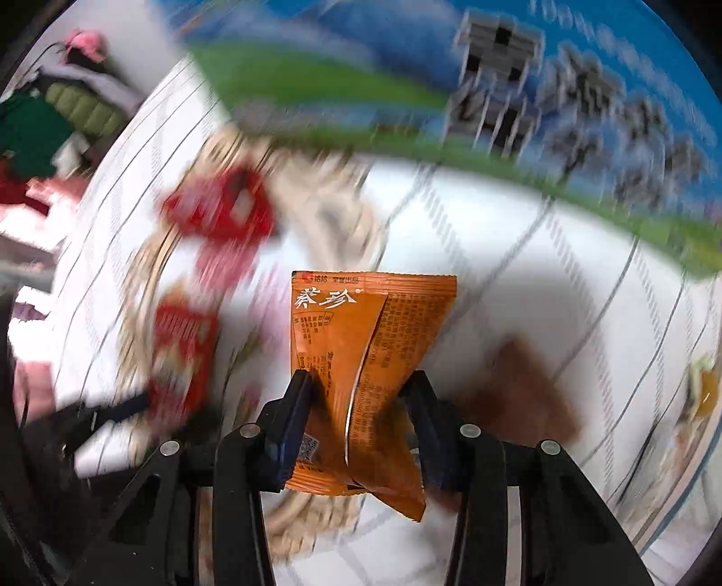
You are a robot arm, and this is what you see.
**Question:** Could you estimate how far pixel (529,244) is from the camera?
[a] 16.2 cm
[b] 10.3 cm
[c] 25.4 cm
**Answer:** b

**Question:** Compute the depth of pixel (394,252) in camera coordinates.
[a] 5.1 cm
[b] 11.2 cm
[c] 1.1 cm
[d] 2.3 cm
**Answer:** b

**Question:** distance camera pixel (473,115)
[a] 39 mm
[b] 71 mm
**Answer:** b

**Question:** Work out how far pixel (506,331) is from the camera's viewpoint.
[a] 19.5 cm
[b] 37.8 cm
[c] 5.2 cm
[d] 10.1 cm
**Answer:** d

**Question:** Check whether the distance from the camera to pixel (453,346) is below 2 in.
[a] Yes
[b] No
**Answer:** b

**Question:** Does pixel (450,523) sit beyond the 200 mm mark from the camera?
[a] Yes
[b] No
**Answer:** b

